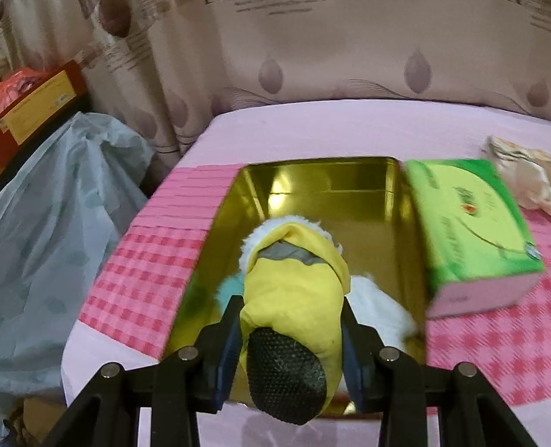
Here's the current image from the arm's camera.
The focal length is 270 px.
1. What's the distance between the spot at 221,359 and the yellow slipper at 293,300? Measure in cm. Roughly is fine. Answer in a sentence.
The estimated distance from the yellow slipper at 293,300 to the spot at 221,359 is 4 cm.
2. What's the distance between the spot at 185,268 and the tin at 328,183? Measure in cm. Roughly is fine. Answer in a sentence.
The estimated distance from the tin at 328,183 to the spot at 185,268 is 19 cm.
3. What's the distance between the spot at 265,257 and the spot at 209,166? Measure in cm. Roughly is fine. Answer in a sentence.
The estimated distance from the spot at 209,166 to the spot at 265,257 is 34 cm.
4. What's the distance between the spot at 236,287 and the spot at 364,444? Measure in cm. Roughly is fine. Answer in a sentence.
The estimated distance from the spot at 364,444 to the spot at 236,287 is 16 cm.
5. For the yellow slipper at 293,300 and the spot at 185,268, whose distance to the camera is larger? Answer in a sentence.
Between the yellow slipper at 293,300 and the spot at 185,268, the object deeper in the scene is the spot at 185,268.
